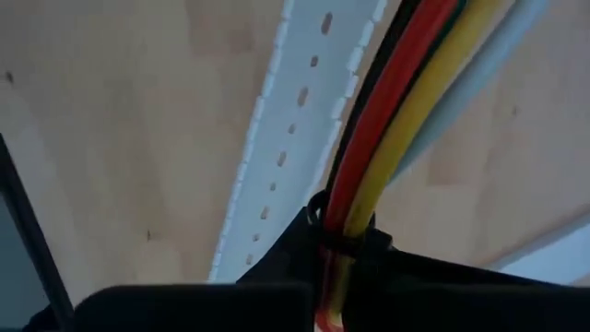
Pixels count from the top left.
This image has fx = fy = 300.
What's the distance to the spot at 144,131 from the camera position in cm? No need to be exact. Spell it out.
twenty-four centimetres
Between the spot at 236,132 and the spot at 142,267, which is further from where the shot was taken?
the spot at 142,267
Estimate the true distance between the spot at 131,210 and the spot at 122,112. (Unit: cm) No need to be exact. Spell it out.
nine centimetres
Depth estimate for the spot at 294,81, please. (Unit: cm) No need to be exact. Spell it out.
twenty-two centimetres
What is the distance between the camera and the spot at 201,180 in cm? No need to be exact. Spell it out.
twenty-five centimetres
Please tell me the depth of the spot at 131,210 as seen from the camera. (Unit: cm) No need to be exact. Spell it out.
twenty-six centimetres
